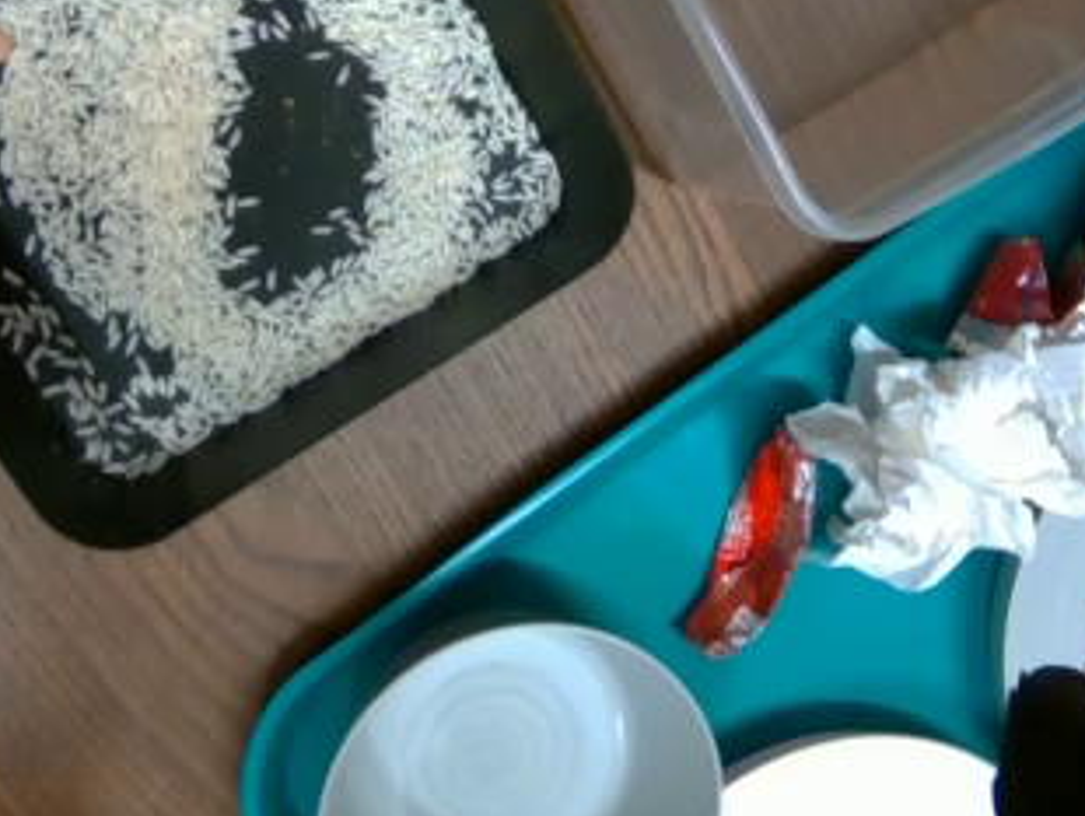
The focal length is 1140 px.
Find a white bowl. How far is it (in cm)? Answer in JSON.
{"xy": [519, 796], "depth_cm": 37.1}
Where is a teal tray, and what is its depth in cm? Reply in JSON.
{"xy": [869, 656], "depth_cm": 39.6}
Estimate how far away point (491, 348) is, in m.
0.359
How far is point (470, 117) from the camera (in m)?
0.347
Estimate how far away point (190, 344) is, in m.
0.337
